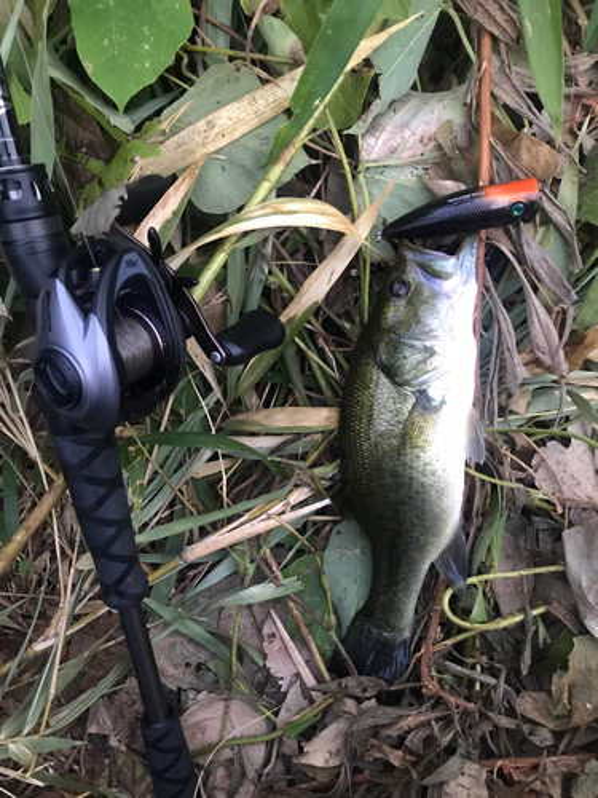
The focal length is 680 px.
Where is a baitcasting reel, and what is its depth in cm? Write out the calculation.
Pixel: (126, 331)
Edge pixels: (37, 347), (273, 315)
Span in pixels = √((273 - 37)² + (347 - 315)²) = 238 px
Physical span ≈ 9.0 cm
Distance = focal length · physical span / span in pixels = 680 · 9.0 / 238 = 25.7 cm
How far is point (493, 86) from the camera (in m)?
0.345
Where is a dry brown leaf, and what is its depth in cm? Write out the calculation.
Pixel: (239, 117)
Edge pixels: (131, 181), (412, 18)
Span in pixels = √((412 - 131)² + (181 - 18)²) = 325 px
Physical span ≈ 15.9 cm
Distance = focal length · physical span / span in pixels = 680 · 15.9 / 325 = 33.3 cm
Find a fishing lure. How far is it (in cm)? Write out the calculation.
Pixel: (468, 211)
Edge pixels: (380, 233), (538, 193)
Span in pixels = √((538 - 380)² + (233 - 193)²) = 163 px
Physical span ≈ 7.6 cm
Distance = focal length · physical span / span in pixels = 680 · 7.6 / 163 = 31.7 cm
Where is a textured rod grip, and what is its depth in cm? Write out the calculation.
Pixel: (102, 511)
Edge pixels: (77, 428), (129, 605)
Span in pixels = √((129 - 77)² + (605 - 428)²) = 184 px
Physical span ≈ 8.1 cm
Distance = focal length · physical span / span in pixels = 680 · 8.1 / 184 = 29.9 cm
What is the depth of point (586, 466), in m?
0.373
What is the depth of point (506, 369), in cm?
35.9
